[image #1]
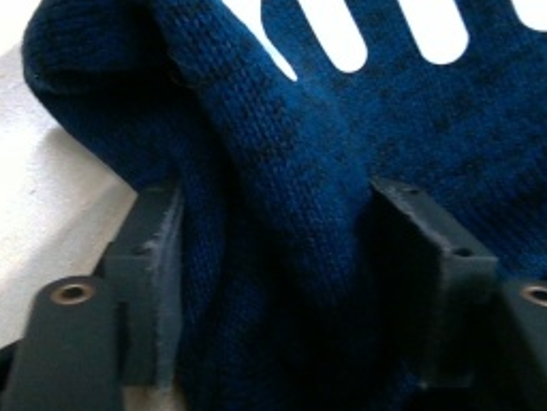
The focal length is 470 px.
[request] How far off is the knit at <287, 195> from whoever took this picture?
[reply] 8.1 centimetres
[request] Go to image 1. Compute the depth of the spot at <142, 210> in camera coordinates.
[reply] 8.0 centimetres
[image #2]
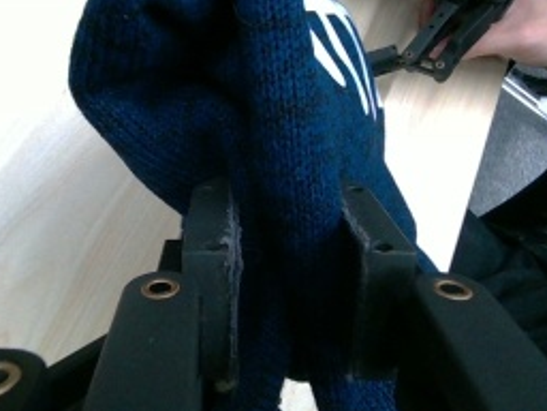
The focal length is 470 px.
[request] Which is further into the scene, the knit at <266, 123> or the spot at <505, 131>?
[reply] the spot at <505, 131>
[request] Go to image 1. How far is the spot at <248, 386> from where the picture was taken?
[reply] 8.8 centimetres
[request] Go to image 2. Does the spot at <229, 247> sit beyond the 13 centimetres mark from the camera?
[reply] no
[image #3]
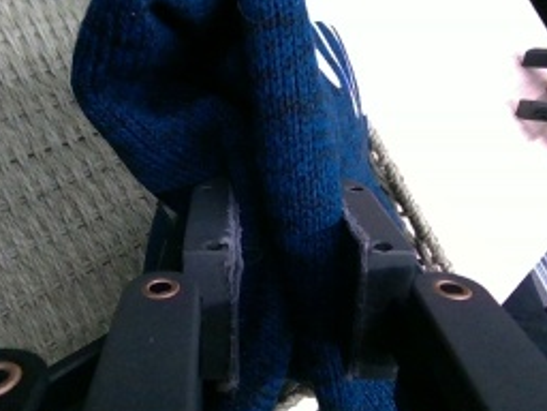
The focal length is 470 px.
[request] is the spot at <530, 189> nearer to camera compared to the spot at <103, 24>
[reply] no
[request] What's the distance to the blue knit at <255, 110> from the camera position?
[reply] 8.8 centimetres
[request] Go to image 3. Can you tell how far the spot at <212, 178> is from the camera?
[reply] 11.1 centimetres
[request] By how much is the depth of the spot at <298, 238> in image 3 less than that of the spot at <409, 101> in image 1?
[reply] 2.0 centimetres
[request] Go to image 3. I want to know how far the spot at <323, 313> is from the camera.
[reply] 9.3 centimetres
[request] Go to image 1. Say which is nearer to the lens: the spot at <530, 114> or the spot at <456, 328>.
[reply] the spot at <456, 328>
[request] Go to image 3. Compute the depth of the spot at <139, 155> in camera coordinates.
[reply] 10.8 centimetres
